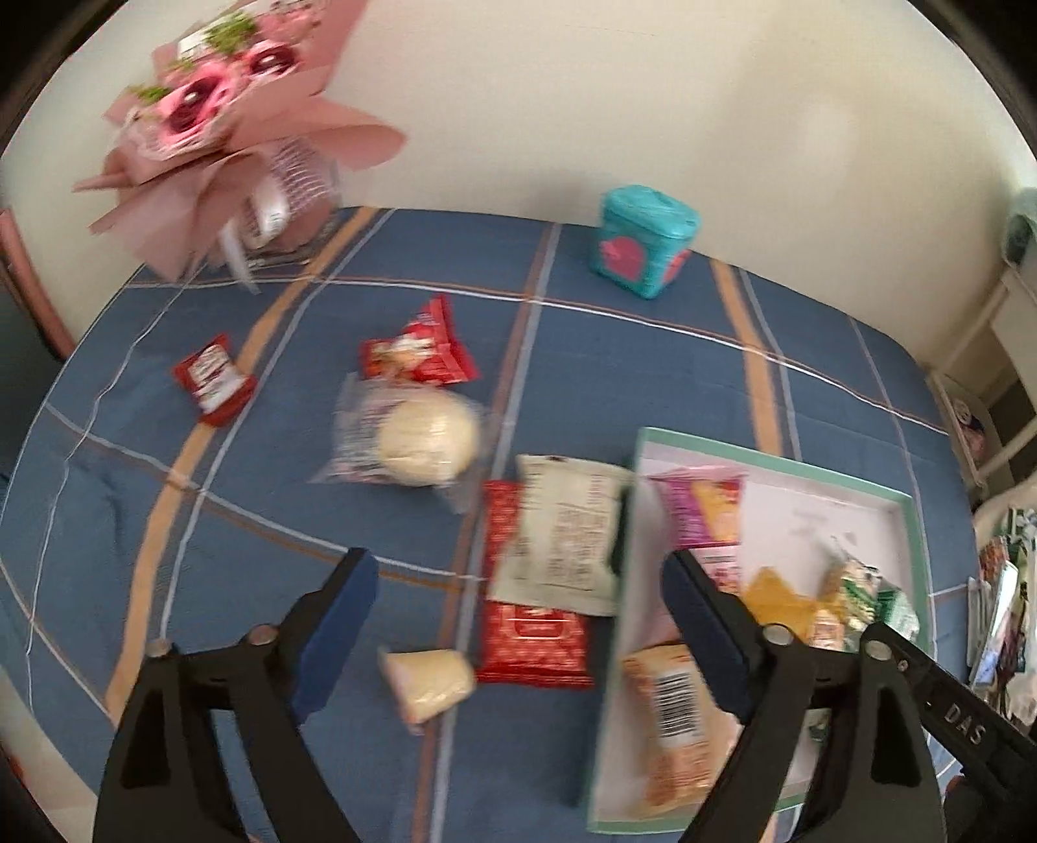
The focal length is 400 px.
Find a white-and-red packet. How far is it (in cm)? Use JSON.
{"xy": [558, 539], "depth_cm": 19.7}
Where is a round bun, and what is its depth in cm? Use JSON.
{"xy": [425, 438], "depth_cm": 20.3}
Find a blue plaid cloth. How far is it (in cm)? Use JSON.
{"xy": [260, 519], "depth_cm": 21.4}
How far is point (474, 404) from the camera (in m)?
0.267
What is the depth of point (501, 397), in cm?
27.1
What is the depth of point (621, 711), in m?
0.170
